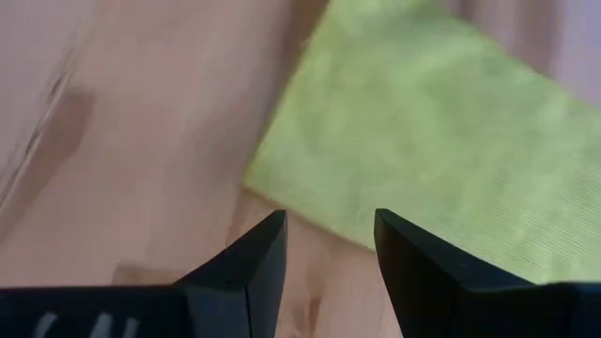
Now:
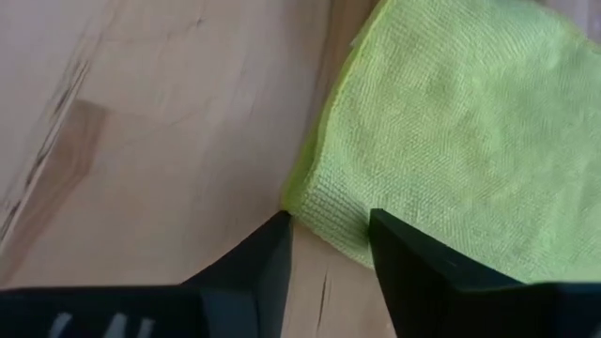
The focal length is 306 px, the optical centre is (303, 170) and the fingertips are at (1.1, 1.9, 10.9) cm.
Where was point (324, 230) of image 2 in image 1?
[279, 196]
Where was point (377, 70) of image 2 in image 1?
[325, 67]
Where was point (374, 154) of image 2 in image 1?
[322, 135]
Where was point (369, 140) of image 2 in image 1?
[319, 122]
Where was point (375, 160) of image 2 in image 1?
[323, 142]
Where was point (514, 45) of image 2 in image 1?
[437, 52]
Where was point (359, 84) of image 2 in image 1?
[309, 79]
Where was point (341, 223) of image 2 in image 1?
[294, 191]
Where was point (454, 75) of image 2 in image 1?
[386, 75]
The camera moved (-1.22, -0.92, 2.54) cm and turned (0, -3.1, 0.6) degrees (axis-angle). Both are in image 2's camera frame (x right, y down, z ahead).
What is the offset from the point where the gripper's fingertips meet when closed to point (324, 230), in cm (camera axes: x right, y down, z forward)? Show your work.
Match in image 1: (279, 196)
Lens distortion: small
Without the rotation = (279, 196) rotated by (0, 3.1, -0.6) degrees = (296, 196)
Shift in y = 196 - 230 = -34 px
Pixels from centre = 196 - 170 = 26 px
Depth = (focal length * move down - pixels from centre * move ahead) / shift = (306 * (-0.92) - 26 * 2.54) / (-34) = (-281.52 - 66.04) / (-34) = -347.56 / (-34) = 10.2 cm
Right of the camera = (x - centre x) * depth / focal length = (324 - 303) * 10.2 / 306 = 0.7 cm
Down from the camera = (y - centre y) * depth / focal length = (230 - 170) * 10.2 / 306 = 2.0 cm
From the fingertips = (right, down, depth) - fingertips = (0.7, 2.0, 10.2) - (1.1, 1.9, 10.9) = (-0.4, 0.1, -0.7) cm
Is that point where the fingertips would close? yes
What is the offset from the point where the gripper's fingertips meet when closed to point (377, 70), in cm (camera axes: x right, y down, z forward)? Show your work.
Match in image 1: (325, 67)
Lens distortion: small
Without the rotation = (325, 67) rotated by (0, 3.1, -0.6) degrees = (341, 66)
Shift in x = 341 - 377 = -36 px
Pixels from centre = 341 - 303 = 38 px
Depth = (focal length * move right - pixels from centre * move ahead) / shift = (306 * (-1.22) - 38 * 2.54) / (-36) = (-373.32 - 96.52) / (-36) = -469.84 / (-36) = 13.1 cm
Right of the camera = (x - centre x) * depth / focal length = (377 - 303) * 13.1 / 306 = 3.2 cm
Down from the camera = (y - centre y) * depth / focal length = (70 - 170) * 13.1 / 306 = -4.3 cm
From the fingertips = (right, down, depth) - fingertips = (3.2, -4.3, 13.1) - (1.1, 1.9, 10.9) = (2.1, -6.2, 2.2) cm
Is that point where the fingertips would close? no
